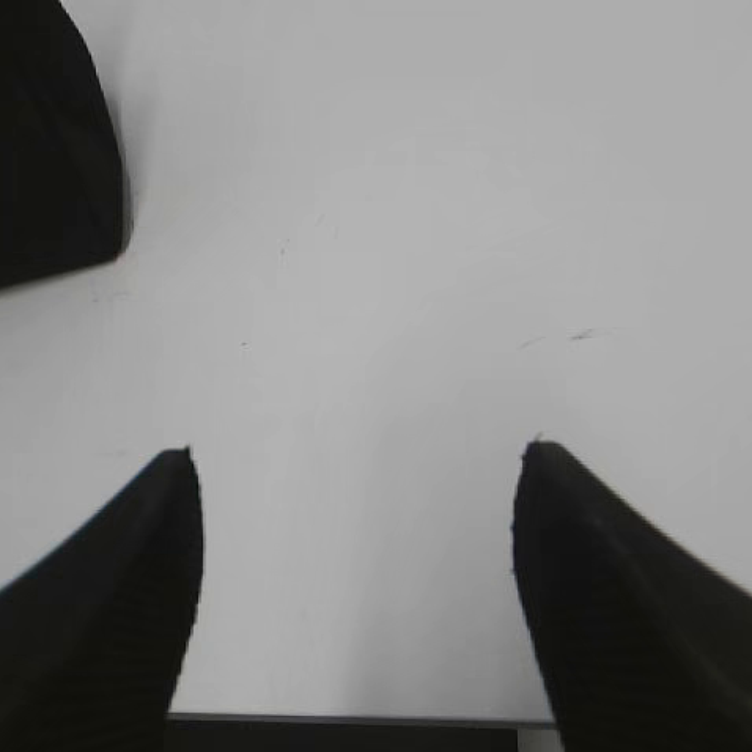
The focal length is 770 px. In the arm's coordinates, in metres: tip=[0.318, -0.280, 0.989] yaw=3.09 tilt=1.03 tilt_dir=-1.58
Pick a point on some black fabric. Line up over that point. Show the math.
Black fabric: at (13, 200)
Where the gripper would land: (393, 730)
Offset right in the image ≈ -0.182 m
Offset up in the image ≈ 0.242 m
Image right, in the arm's axes = (cos(yaw), sin(yaw)) = (cos(3.09), sin(3.09)) = (-0.999, 0.052)
Image up, in the arm's axes = (-sin(yaw), cos(yaw)) = (-0.052, -0.999)
Move = offset right × image right + offset up × image up = -0.182 × (-0.999, 0.052) + 0.242 × (-0.052, -0.999) = (0.169, -0.251) m
New position = tip + move = (0.318, -0.280) + (0.169, -0.251) = (0.487, -0.531) m
Length of the move = √(0.169² + (-0.251)²) = 0.303 m
Already lined up (within 0.02 m)? 0.303 ≥ 0.02, so no
